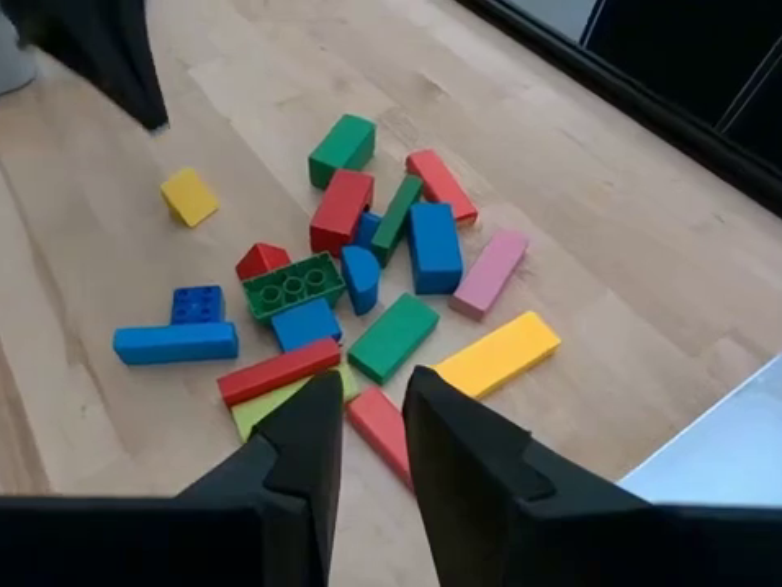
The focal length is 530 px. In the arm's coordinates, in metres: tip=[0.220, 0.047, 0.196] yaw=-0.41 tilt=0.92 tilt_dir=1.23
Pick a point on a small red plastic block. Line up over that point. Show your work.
Small red plastic block: at (283, 368)
Going straight down, the gripper lands at: (383, 533)
Error right in the image ≈ -0.055 m
Error up in the image ≈ 0.089 m
Image right, in the arm's axes = (cos(yaw), sin(yaw)) = (cos(-0.41), sin(-0.41)) = (0.917, -0.399)
Image up, in the arm's axes = (-sin(yaw), cos(yaw)) = (0.399, 0.917)
Move = error right × image right + error up × image up = -0.055 × (0.917, -0.399) + 0.089 × (0.399, 0.917) = (-0.015, 0.104) m
Goal = tip + move = (0.220, 0.047) + (-0.015, 0.104) = (0.205, 0.151) m
Distance to move = √((-0.015)² + 0.104²) = 0.105 m
Already lined up (within 0.02 m)? 0.105 ≥ 0.02, so no
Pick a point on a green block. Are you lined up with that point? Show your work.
Green block: at (408, 322)
Going straight down, the gripper lands at: (383, 533)
Error right in the image ≈ 0.022 m
Error up in the image ≈ 0.126 m
Image right, in the arm's axes = (cos(yaw), sin(yaw)) = (cos(-0.41), sin(-0.41)) = (0.917, -0.399)
Image up, in the arm's axes = (-sin(yaw), cos(yaw)) = (0.399, 0.917)
Move = error right × image right + error up × image up = 0.022 × (0.917, -0.399) + 0.126 × (0.399, 0.917) = (0.070, 0.107) m
Goal = tip + move = (0.220, 0.047) + (0.070, 0.107) = (0.290, 0.154) m
Distance to move = √(0.070² + 0.107²) = 0.128 m
Lined up (within 0.02 m)? 0.128 ≥ 0.02, so no
